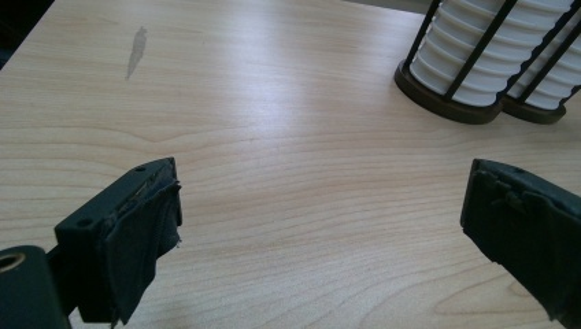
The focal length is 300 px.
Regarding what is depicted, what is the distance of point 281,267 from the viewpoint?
0.438 feet

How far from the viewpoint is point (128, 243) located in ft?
0.216

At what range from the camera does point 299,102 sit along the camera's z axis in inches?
9.28

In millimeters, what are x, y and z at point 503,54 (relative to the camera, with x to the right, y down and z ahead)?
(169, -88, 234)

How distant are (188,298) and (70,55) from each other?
204 millimetres

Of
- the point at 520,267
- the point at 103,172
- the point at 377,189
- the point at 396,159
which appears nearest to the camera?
the point at 520,267

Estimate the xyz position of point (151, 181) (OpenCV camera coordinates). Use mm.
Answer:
(-36, 4, 78)

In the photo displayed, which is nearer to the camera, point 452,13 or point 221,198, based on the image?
point 221,198

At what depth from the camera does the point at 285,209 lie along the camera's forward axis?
15.8 centimetres

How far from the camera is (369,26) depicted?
422 millimetres

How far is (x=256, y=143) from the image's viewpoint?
0.624 ft

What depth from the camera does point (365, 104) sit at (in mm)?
256

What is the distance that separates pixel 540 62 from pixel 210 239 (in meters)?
0.337

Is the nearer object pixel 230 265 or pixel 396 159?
pixel 230 265

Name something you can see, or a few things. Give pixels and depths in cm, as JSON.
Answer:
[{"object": "holder bases", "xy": [444, 106], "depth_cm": 26.4}]

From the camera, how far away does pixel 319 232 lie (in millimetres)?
152

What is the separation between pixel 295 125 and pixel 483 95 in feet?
0.581

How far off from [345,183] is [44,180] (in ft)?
0.512
